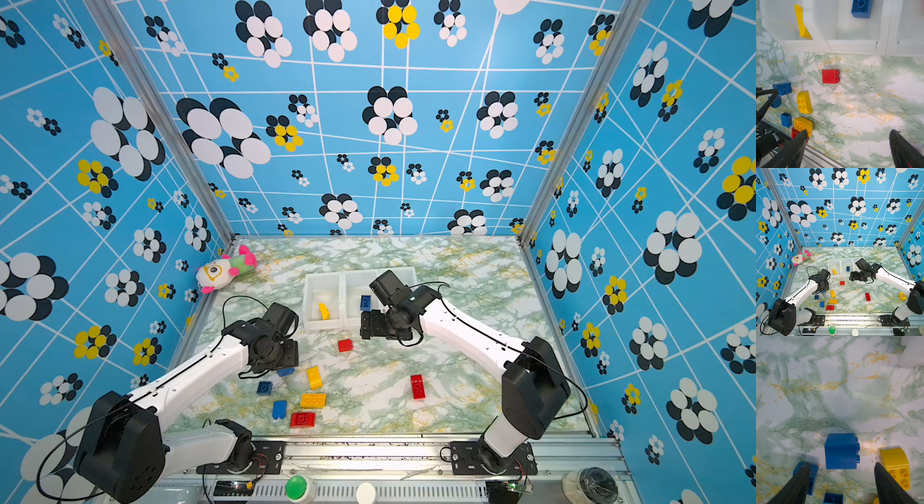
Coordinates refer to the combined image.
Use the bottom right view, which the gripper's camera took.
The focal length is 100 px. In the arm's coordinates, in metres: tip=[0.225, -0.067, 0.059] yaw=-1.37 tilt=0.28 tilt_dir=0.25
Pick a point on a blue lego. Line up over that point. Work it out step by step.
Blue lego: pixel (841, 450)
Where the gripper would land: (840, 453)
Error right in the picture ≈ 0.001 m
Error up in the picture ≈ 0.003 m
Picture right, in the arm's axes = (cos(yaw), sin(yaw)) = (cos(-1.37), sin(-1.37)) = (0.199, -0.980)
Picture up, in the arm's axes = (-sin(yaw), cos(yaw)) = (0.980, 0.199)
Move = error right · picture right + error up · picture up = 0.001 · (0.199, -0.980) + 0.003 · (0.980, 0.199) = (0.003, 0.000) m
New position = tip + move = (0.225, -0.067) + (0.003, 0.000) = (0.228, -0.067) m
Distance to move = √(0.003² + 0.000²) = 0.003 m
Lined up before moving (within 0.02 m)? 0.003 < 0.02, so yes
